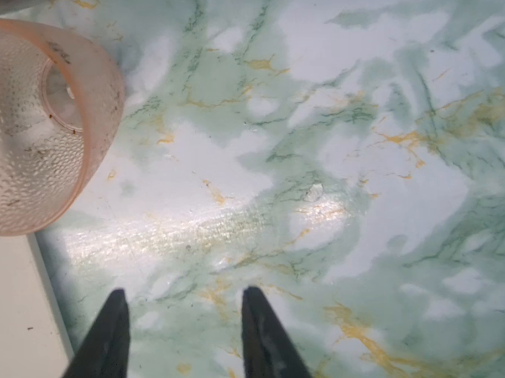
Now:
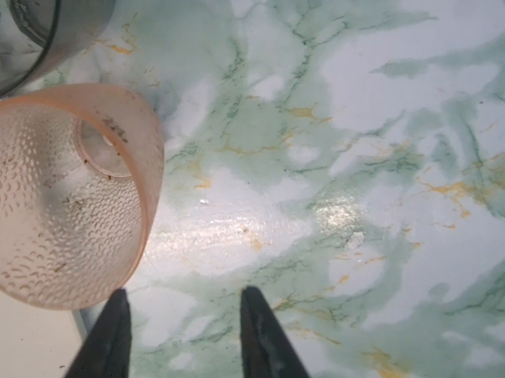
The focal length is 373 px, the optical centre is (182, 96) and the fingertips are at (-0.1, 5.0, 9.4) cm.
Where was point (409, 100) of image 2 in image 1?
[362, 50]
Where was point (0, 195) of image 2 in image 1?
out of view
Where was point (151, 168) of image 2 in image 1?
[106, 108]
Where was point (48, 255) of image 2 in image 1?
[3, 193]
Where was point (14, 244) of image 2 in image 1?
out of view
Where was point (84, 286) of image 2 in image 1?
[34, 215]
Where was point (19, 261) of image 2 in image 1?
out of view
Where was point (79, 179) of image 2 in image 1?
[43, 132]
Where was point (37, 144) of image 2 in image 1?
out of view
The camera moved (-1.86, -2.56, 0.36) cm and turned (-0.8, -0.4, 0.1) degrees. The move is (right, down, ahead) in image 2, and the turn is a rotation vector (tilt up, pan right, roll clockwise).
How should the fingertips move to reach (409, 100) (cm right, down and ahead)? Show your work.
In image 1: (362, 50)
Lens distortion: small
Without the rotation = (362, 50) rotated by (0.8, 0.4, -0.1) degrees = (365, 44)
Shift in y = 44 - 100 = -56 px
Pixels from centre = 44 - 96 = -52 px
Depth = (focal length × move down - pixels from centre × move ahead) / shift = (373 × (-2.56) - (-52) × 0.36) / (-56) = (-954.88 - (-18.72)) / (-56) = -936.16 / (-56) = 16.7 cm
Right of the camera = (x - centre x) × depth / focal length = (409 - 182) × 16.7 / 373 = 10.2 cm
Down from the camera = (y - centre y) × depth / focal length = (100 - 96) × 16.7 / 373 = 0.2 cm
From the fingertips = (right, down, depth) - fingertips = (10.2, 0.2, 16.7) - (-0.1, 5.0, 9.4) = (10.3, -4.8, 7.3) cm
Is that point where the fingertips would close? no
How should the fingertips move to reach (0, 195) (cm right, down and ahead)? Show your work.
In image 1: out of view, so can't triangulate
Estimated depth ≈ 15.3 cm
Right of the camera ≈ -7.5 cm
Down from the camera ≈ 3.9 cm
From the fingertips = (right, down, depth) - fingertips = (-7.5, 3.9, 15.3) - (-0.1, 5.0, 9.4) = (-7.4, -1.1, 5.9) cm
Is that point where the fingertips would close? no
